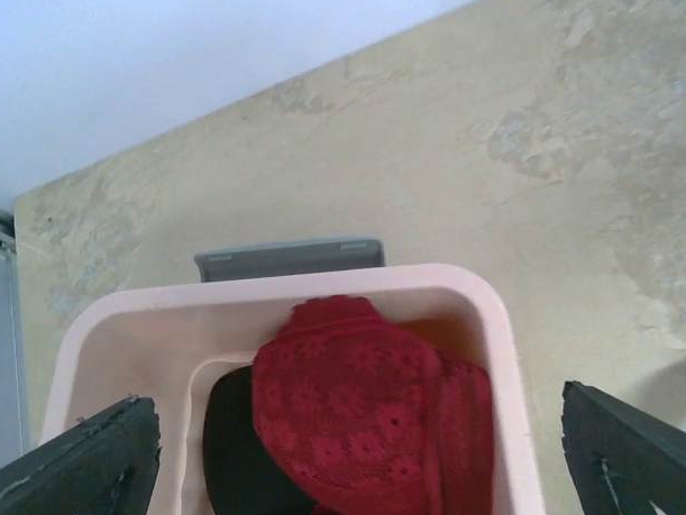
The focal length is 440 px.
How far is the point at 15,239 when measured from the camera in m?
0.440

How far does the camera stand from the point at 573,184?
0.362 m

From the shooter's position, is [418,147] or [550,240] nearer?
[550,240]

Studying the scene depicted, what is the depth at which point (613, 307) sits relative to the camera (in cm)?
31.9

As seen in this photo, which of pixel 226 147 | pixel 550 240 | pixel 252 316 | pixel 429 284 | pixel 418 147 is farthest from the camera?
pixel 226 147

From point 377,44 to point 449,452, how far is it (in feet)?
1.345

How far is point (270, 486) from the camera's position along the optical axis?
258mm

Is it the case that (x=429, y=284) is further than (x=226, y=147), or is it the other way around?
(x=226, y=147)

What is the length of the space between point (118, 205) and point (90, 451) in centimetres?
40.8

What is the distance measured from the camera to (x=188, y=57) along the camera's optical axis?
39.7 cm

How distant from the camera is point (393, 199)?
38.4cm

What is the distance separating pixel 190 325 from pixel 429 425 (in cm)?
13.7

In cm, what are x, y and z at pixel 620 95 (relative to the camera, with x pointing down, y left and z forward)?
(-14.5, -24.9, 38.7)

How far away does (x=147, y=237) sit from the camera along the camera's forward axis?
0.411 meters

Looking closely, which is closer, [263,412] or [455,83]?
[263,412]

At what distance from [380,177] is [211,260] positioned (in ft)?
0.663

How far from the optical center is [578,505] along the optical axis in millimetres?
276

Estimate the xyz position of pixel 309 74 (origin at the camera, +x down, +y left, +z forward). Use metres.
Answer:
(-0.190, 0.035, 0.457)

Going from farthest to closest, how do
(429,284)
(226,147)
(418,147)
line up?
(226,147) → (418,147) → (429,284)

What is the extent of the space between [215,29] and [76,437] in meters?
0.391

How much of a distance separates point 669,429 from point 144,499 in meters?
0.098

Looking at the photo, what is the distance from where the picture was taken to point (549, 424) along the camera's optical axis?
29.7 centimetres

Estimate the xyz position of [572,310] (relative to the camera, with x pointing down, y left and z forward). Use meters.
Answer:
(0.039, -0.171, 0.324)
